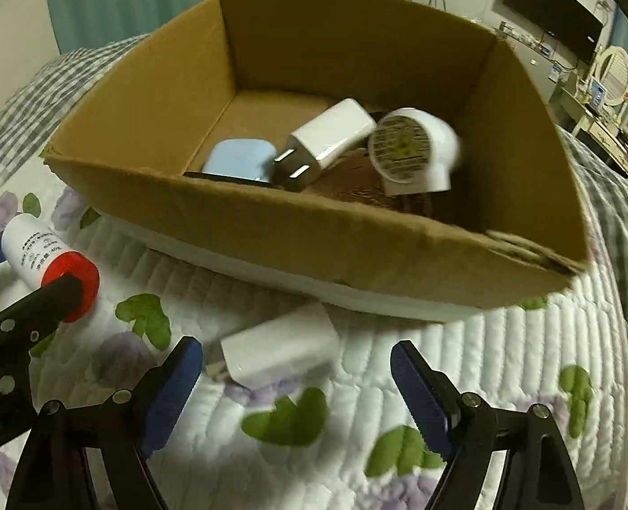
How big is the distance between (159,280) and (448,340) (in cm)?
18.5

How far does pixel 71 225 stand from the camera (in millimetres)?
150

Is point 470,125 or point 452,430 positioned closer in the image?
point 452,430

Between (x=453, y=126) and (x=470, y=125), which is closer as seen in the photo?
(x=470, y=125)

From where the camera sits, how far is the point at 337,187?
0.16m

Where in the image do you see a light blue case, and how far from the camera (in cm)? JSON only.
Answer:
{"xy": [239, 156], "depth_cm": 16.7}

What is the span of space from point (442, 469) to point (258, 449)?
0.338 feet

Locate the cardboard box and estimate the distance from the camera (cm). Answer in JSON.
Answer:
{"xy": [298, 233], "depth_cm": 7.3}

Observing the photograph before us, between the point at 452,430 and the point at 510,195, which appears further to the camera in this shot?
the point at 510,195

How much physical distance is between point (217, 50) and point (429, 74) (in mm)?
171

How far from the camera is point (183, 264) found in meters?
0.16

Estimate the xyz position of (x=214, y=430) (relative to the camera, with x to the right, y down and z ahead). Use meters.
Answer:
(-0.050, 0.090, 0.115)

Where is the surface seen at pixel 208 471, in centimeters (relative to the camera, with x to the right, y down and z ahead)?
(-5.3, 11.2, 10.2)

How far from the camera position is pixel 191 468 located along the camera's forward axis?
101 mm

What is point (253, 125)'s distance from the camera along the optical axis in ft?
0.68

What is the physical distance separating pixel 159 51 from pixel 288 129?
0.12 m

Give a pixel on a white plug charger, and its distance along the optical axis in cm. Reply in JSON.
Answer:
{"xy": [329, 140], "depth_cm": 14.3}

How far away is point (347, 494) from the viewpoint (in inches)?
4.09

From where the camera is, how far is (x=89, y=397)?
0.11 meters

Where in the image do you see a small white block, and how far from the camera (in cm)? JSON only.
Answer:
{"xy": [279, 350], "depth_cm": 11.6}

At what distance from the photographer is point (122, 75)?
0.319 ft
